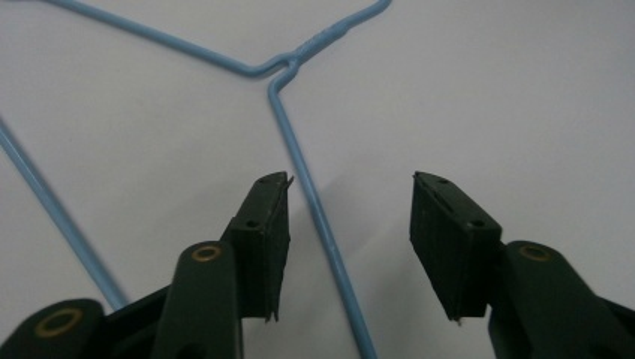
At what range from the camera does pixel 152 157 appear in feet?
0.446

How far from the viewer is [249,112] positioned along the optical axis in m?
0.145

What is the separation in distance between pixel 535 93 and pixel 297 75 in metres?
0.113

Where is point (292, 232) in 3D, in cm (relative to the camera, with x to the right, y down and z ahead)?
(-1.0, 2.1, 12.7)

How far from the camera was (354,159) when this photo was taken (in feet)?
0.453

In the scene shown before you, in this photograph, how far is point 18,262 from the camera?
12.0cm

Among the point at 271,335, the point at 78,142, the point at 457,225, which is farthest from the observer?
the point at 78,142

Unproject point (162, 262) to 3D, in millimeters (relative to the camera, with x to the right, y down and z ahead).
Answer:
(-58, 31, 121)

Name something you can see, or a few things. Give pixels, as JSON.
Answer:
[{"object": "blue wire hanger", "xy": [307, 192]}]

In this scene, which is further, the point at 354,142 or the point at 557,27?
the point at 557,27

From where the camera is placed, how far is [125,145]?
13.7 centimetres

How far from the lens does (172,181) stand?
13.3 centimetres

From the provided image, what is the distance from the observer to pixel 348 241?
0.413 ft

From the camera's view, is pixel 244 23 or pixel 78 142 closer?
pixel 78 142

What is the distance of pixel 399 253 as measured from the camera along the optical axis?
4.91 inches

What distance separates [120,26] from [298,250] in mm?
142

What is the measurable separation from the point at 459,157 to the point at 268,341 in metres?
0.106
